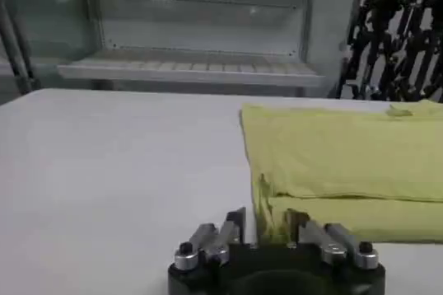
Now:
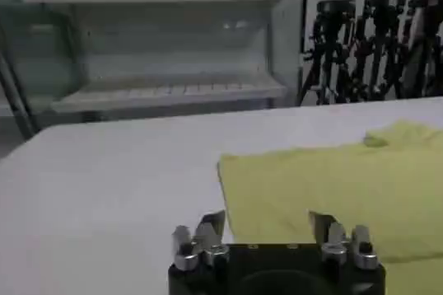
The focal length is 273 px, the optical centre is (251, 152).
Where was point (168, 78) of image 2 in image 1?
[190, 54]
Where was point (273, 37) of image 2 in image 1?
[313, 19]
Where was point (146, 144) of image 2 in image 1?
[156, 126]
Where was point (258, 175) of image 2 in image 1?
[312, 190]
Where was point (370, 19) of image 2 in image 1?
[429, 9]
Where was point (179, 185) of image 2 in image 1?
[195, 193]
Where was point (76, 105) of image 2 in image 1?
[84, 71]
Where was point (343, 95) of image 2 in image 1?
[386, 95]
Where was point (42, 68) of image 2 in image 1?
[50, 26]
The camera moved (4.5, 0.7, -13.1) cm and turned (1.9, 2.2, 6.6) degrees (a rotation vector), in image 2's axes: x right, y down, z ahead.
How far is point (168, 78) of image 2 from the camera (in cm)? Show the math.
In image 1: (190, 54)
Lens distortion: small
Without the rotation = (190, 54) rotated by (-1.9, -2.2, -6.6) degrees = (169, 71)
Disparity in y = 71 - 78 = -7 px, too small to triangulate
Depth: about 129.9 cm
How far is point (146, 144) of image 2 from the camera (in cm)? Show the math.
In image 1: (156, 126)
Lens distortion: small
Without the rotation = (156, 126) rotated by (-1.9, -2.2, -6.6) degrees = (142, 147)
Disparity in x = 142 - 146 = -4 px, too small to triangulate
Depth: about 51.7 cm
